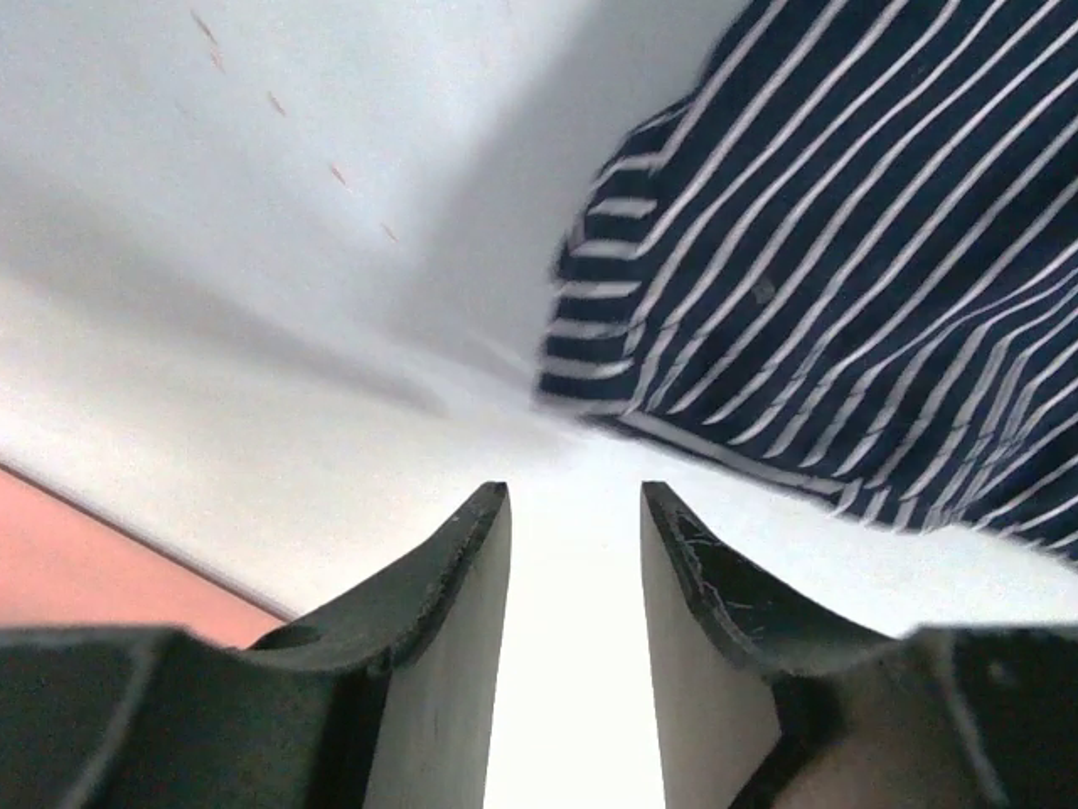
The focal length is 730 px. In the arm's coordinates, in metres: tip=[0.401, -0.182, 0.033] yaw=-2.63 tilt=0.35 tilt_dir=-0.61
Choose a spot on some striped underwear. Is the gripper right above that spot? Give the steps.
Striped underwear: pixel (923, 268)
Going straight down, the gripper lands at: (586, 443)
Gap right in the image ≈ 0.062 m
Gap up in the image ≈ 0.048 m
Image right, in the arm's axes = (cos(yaw), sin(yaw)) = (cos(-2.63), sin(-2.63)) = (-0.872, -0.490)
Image up, in the arm's axes = (-sin(yaw), cos(yaw)) = (0.490, -0.872)
Move = gap right · image right + gap up · image up = 0.062 · (-0.872, -0.490) + 0.048 · (0.490, -0.872) = (-0.031, -0.072) m
Target = tip + move = (0.401, -0.182) + (-0.031, -0.072) = (0.370, -0.254) m
Length of the move = √((-0.031)² + (-0.072)²) = 0.078 m
Lined up (within 0.02 m)? 0.078 ≥ 0.02, so no
